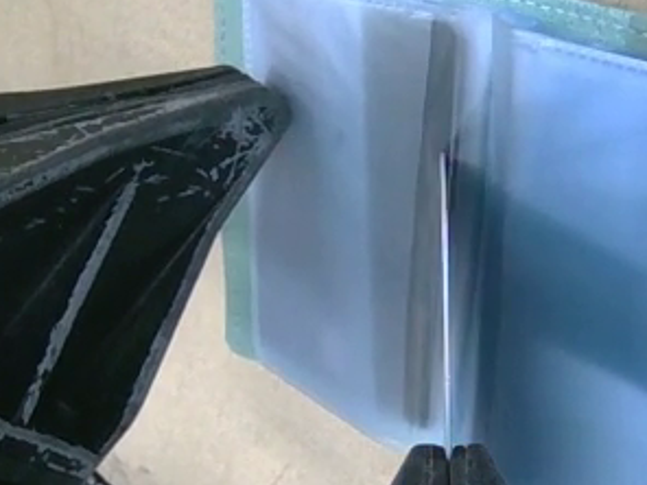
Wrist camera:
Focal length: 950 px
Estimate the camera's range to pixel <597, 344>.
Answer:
About 16.1 cm.
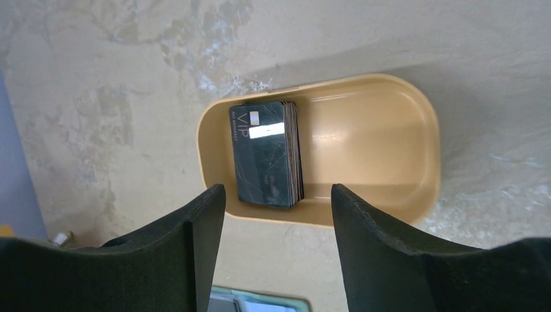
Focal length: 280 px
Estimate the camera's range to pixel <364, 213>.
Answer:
About 10.1 cm.
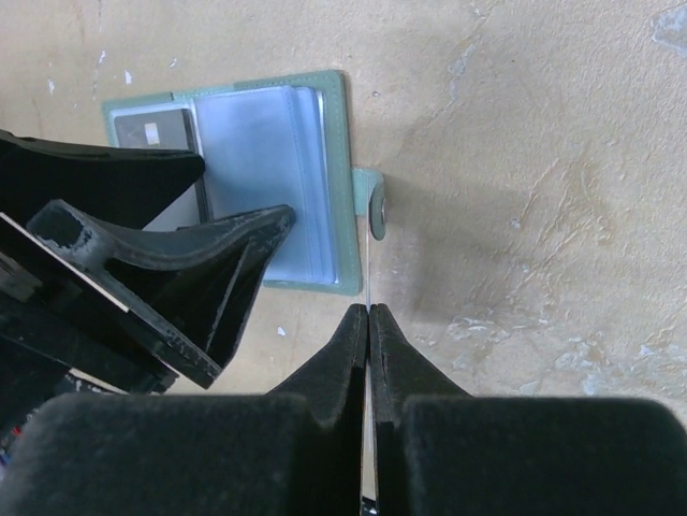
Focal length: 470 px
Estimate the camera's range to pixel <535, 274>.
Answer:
About 18.6 cm.
